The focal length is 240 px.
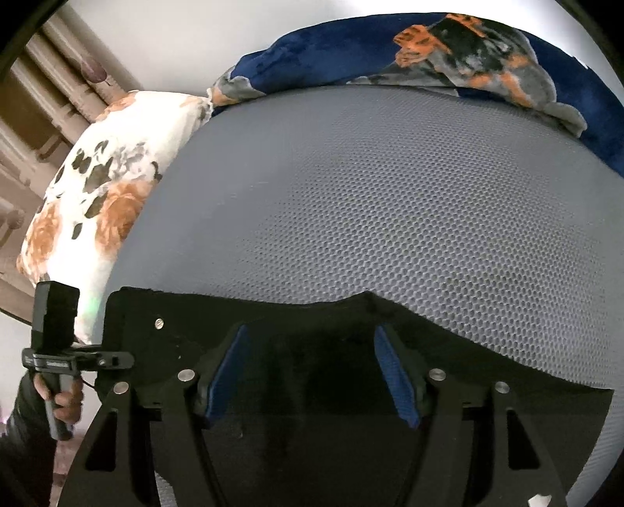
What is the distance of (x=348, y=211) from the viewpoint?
212 mm

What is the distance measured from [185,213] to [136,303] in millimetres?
145

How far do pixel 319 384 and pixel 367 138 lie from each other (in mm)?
250

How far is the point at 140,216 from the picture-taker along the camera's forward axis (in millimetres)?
371

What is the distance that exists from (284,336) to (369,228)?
0.112 m

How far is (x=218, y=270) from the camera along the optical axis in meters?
0.240

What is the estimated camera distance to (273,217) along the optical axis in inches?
9.45

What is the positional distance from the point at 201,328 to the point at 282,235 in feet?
0.377

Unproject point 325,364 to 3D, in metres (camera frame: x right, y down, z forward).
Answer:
(0.011, 0.069, 0.156)

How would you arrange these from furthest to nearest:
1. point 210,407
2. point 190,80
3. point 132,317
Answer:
point 190,80 → point 132,317 → point 210,407

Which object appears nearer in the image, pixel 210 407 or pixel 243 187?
pixel 210 407

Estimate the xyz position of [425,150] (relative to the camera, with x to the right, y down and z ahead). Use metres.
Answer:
(0.120, -0.118, 0.209)

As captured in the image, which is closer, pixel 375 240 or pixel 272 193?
pixel 375 240

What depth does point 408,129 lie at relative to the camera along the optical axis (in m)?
0.228

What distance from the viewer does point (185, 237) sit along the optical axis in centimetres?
28.5

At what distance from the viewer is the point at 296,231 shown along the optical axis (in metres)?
0.223

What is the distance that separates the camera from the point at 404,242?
182 mm

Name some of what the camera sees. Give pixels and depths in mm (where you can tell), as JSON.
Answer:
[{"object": "white floral pillow", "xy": [101, 187]}, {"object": "mattress", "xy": [390, 194], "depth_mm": 204}, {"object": "curtain", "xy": [51, 97]}, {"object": "pants", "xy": [312, 390], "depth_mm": 150}]
